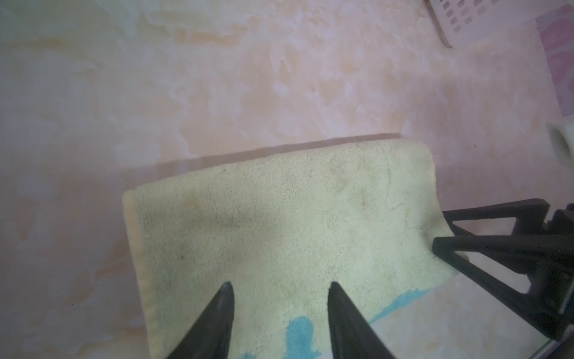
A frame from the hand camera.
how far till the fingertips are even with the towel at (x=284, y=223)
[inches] 2.2
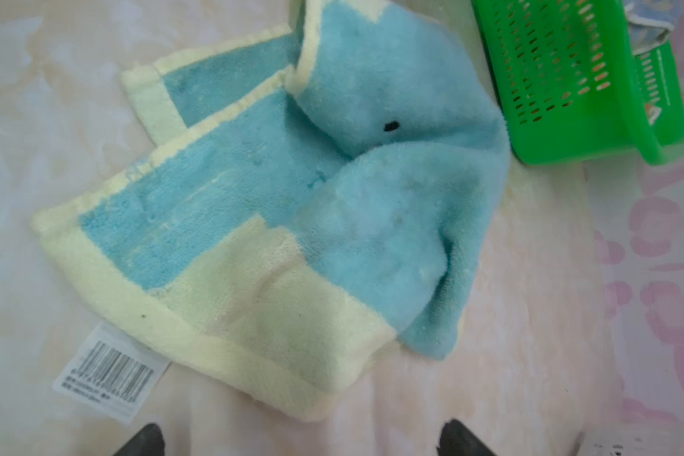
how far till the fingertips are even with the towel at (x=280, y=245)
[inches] 2.5
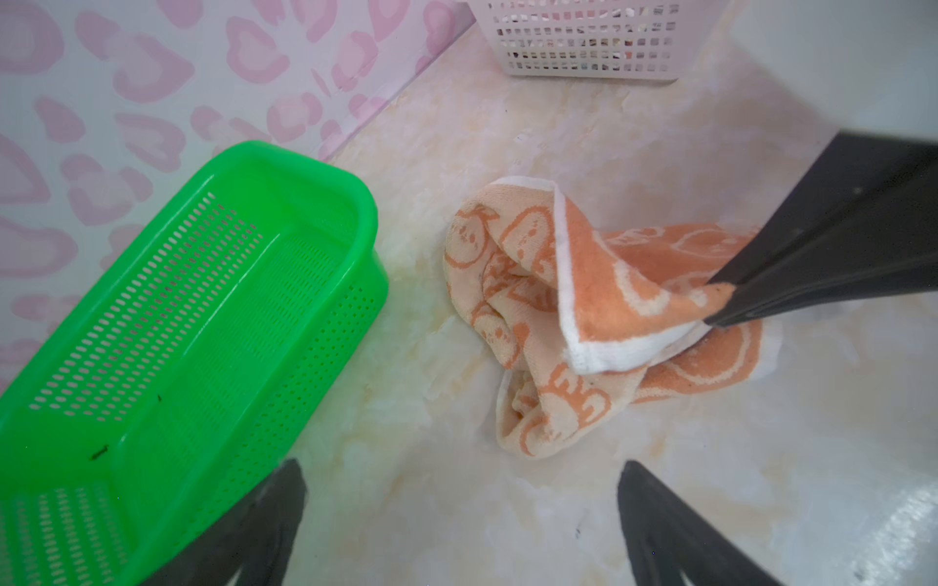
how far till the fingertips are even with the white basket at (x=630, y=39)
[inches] 11.5
